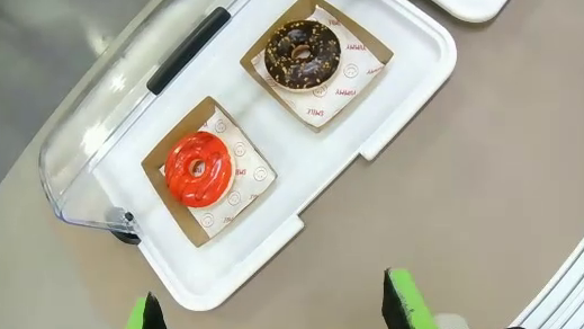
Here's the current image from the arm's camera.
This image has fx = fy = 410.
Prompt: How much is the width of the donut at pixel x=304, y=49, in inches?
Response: About 3.6 in

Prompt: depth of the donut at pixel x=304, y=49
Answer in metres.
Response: About 0.474 m

